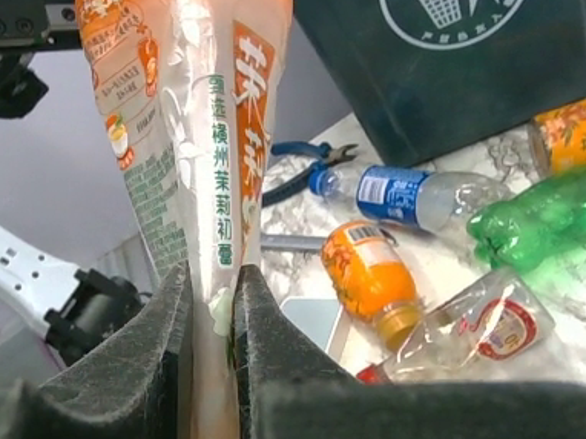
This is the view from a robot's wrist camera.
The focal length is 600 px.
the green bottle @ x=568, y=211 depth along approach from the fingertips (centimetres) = 20.7
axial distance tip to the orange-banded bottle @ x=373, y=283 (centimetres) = 19.1
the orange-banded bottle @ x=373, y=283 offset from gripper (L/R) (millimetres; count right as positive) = 113
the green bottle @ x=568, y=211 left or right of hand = right
